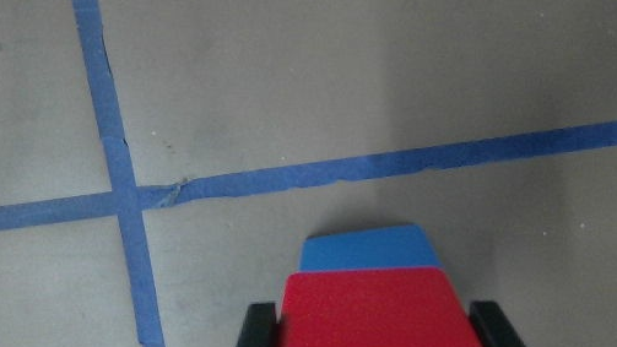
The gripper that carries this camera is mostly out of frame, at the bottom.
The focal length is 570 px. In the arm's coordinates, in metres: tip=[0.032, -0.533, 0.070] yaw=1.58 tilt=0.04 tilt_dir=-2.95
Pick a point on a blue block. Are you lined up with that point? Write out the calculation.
Blue block: pixel (396, 247)
Where the gripper would land: (372, 332)
Offset right in the picture ≈ 0.013 m
Offset up in the picture ≈ 0.010 m
Picture right, in the arm's axes = (cos(yaw), sin(yaw)) = (cos(1.58), sin(1.58)) = (-0.009, 1.000)
Picture up, in the arm's axes = (-sin(yaw), cos(yaw)) = (-1.000, -0.009)
Move = offset right × picture right + offset up × picture up = 0.013 × (-0.009, 1.000) + 0.010 × (-1.000, -0.009) = (-0.010, 0.013) m
Target = tip + move = (0.032, -0.533) + (-0.010, 0.013) = (0.022, -0.520) m
Distance to move = √((-0.010)² + 0.013²) = 0.016 m
Lined up (within 0.02 m)? 0.016 < 0.02, so yes
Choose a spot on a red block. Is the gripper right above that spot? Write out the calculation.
Red block: pixel (380, 345)
Where the gripper would land: (372, 332)
Offset right in the picture ≈ 0.001 m
Offset up in the picture ≈ 0.008 m, ignoring height (the point only appears below the landing spot because of the viewpoint)
Picture right, in the arm's axes = (cos(yaw), sin(yaw)) = (cos(1.58), sin(1.58)) = (-0.009, 1.000)
Picture up, in the arm's axes = (-sin(yaw), cos(yaw)) = (-1.000, -0.009)
Move = offset right × picture right + offset up × picture up = 0.001 × (-0.009, 1.000) + 0.008 × (-1.000, -0.009) = (-0.008, 0.001) m
Target = tip + move = (0.032, -0.533) + (-0.008, 0.001) = (0.024, -0.532) m
Distance to move = √((-0.008)² + 0.001²) = 0.008 m
Lined up (within 0.02 m)? 0.008 < 0.02, so yes
